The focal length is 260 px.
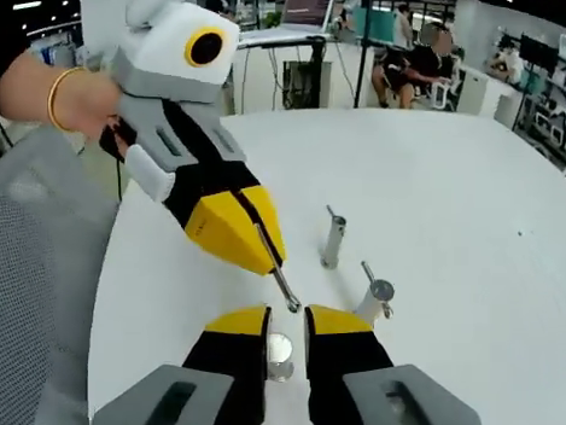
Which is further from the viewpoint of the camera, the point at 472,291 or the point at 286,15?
the point at 286,15

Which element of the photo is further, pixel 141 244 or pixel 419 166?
pixel 419 166

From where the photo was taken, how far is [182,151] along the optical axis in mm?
128

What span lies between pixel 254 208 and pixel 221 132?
6.7 cm

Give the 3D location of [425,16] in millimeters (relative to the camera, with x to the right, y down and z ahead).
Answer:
(2930, -3840, 3425)

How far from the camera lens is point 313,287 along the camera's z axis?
242 millimetres

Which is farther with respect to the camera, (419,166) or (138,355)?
(419,166)

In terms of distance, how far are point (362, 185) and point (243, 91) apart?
1.811 meters

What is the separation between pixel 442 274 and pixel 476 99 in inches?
132.03

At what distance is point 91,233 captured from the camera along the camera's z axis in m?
0.285

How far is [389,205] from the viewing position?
0.333 metres

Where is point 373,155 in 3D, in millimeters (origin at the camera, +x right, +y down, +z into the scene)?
(163, -100, 433)

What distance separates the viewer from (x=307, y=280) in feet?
0.815

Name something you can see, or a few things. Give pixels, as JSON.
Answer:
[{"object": "cotter pin", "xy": [283, 283]}]

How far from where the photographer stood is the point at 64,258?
24.0cm

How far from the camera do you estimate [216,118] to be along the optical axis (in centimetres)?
17.6

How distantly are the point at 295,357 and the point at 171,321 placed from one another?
0.115m

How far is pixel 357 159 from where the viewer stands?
1.373 feet
